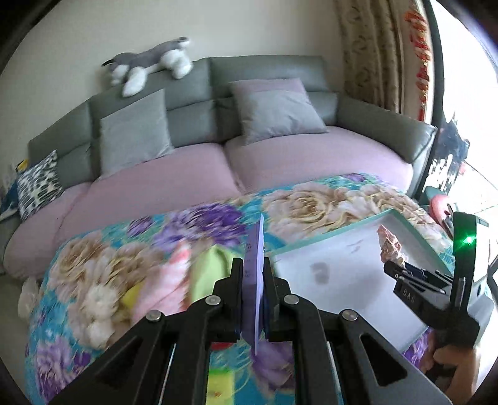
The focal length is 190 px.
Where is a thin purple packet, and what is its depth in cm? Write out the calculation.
Position in the image: (255, 253)
Endpoints: (242, 283), (263, 284)
Size in the image = √((263 − 242)² + (284 − 283)²) = 21 px
Actual size ≈ 1.1 cm
Distance = focal length × actual size ÷ size in the image = 190 × 1.1 ÷ 21 = 10.0 cm
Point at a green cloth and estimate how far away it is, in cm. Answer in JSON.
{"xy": [211, 266], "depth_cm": 26.5}
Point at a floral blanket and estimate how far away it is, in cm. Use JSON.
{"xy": [116, 255], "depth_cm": 34.4}
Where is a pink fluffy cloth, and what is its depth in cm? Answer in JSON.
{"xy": [165, 288], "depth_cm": 21.7}
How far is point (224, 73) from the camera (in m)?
0.861
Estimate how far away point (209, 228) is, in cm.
39.3
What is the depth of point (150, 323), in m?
0.062
